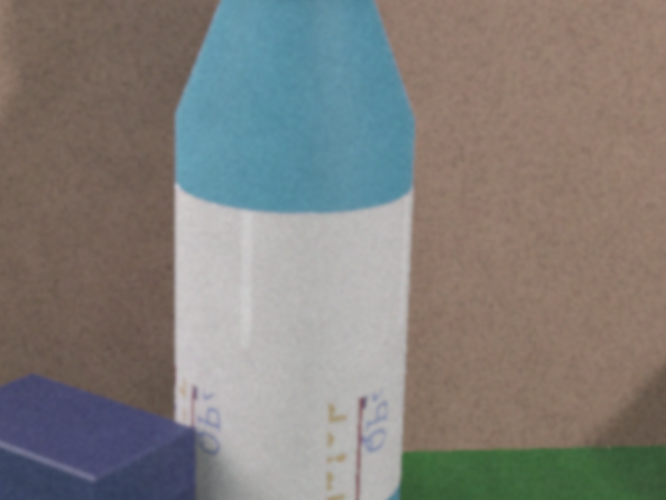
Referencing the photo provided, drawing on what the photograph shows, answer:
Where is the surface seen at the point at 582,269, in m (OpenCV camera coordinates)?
(0.059, 0.005, 0.331)

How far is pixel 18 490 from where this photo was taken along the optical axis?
0.269 m

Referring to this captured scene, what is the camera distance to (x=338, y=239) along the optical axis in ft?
0.853

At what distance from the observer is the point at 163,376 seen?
331mm

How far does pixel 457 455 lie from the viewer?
0.340m

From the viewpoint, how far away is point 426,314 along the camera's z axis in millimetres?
331

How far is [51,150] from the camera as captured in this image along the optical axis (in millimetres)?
313

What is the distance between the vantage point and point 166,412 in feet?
1.097

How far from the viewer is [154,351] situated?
329 mm

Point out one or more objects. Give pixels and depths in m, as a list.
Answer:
- bottle [295,255]: 0.259 m
